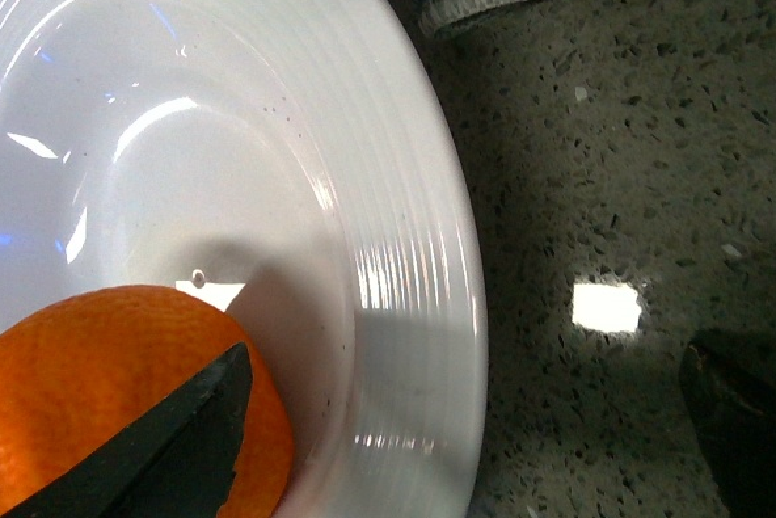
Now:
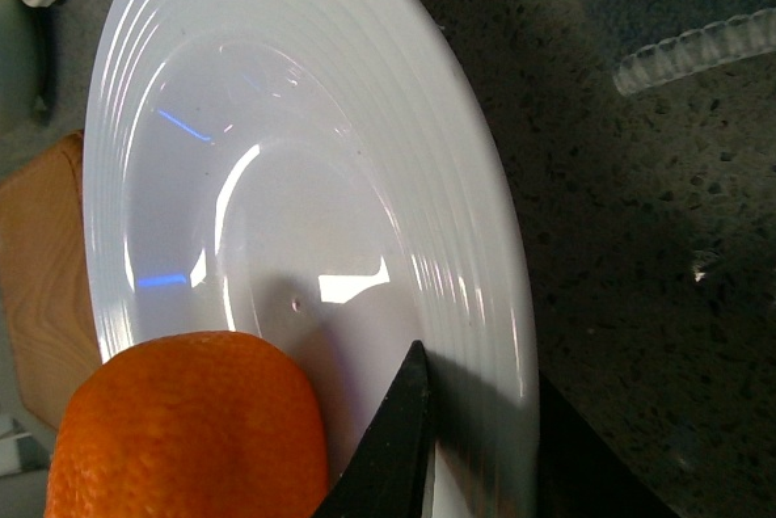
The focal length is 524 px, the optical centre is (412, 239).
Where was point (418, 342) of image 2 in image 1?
on the gripper
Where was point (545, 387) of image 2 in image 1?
on the gripper
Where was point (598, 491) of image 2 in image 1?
on the gripper
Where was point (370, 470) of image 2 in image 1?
on the gripper
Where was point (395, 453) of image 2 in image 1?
on the gripper
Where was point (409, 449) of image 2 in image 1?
on the gripper
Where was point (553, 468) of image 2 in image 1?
on the gripper
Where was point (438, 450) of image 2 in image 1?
on the gripper
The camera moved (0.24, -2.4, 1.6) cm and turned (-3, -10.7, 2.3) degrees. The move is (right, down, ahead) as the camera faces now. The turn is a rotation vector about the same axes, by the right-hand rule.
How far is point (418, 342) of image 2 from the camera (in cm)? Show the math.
Match in image 1: it moves with the camera, so can't triangulate
Depth ≈ 10.0 cm
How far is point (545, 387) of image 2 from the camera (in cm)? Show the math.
Match in image 1: it moves with the camera, so can't triangulate
Depth ≈ 8.7 cm
